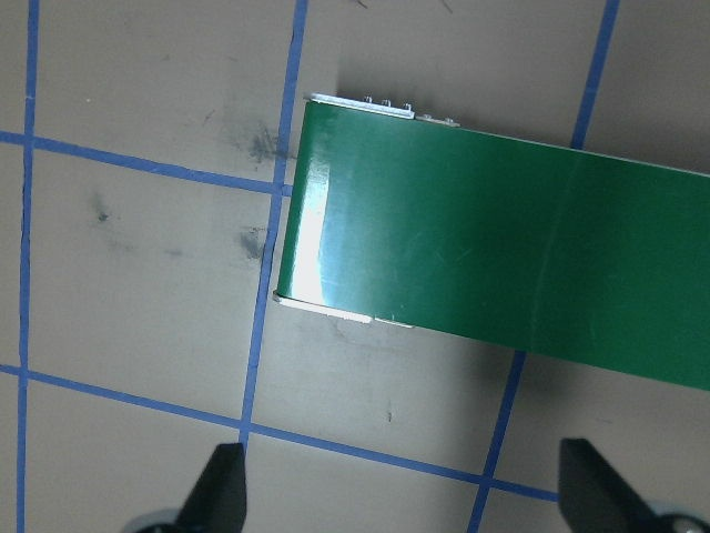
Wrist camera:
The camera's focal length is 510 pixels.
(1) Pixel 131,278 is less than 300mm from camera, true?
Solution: no
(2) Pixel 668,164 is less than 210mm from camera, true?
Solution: no
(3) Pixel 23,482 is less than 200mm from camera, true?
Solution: no
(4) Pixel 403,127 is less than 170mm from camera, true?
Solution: no
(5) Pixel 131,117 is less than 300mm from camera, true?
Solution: no
